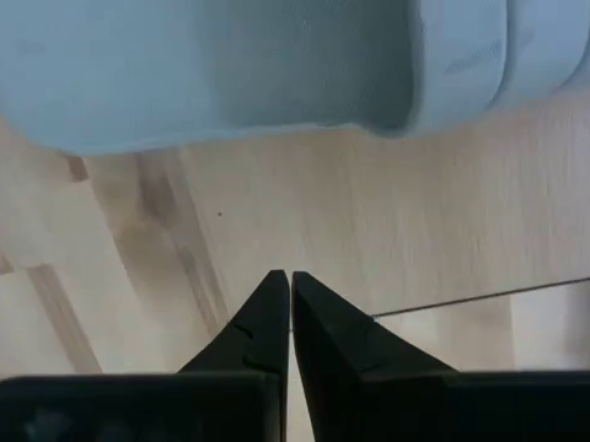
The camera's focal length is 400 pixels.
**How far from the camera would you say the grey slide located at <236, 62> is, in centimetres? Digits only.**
13.4

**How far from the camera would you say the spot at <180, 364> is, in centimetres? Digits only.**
25.7

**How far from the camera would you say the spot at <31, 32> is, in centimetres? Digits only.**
12.3

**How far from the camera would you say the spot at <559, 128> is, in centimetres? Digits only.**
16.7

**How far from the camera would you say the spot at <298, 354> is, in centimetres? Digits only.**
9.8

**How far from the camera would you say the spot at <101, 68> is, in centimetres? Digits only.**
13.1

